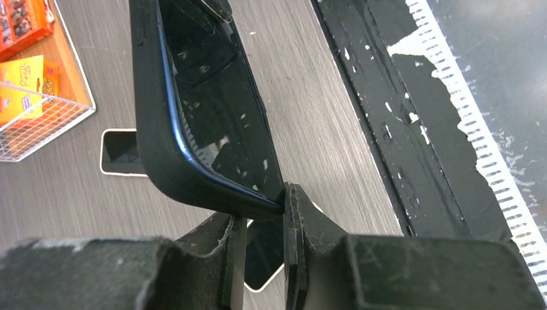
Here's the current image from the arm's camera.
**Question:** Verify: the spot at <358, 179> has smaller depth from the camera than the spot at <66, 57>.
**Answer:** yes

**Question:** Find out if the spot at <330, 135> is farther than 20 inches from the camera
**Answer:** no

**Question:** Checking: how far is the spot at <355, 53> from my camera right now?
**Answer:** 15.3 inches

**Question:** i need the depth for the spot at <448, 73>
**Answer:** 14.0 inches

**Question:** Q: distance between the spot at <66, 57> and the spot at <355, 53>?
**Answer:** 19.6 inches

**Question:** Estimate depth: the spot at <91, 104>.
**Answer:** 18.9 inches

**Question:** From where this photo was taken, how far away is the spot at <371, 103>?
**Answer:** 14.9 inches

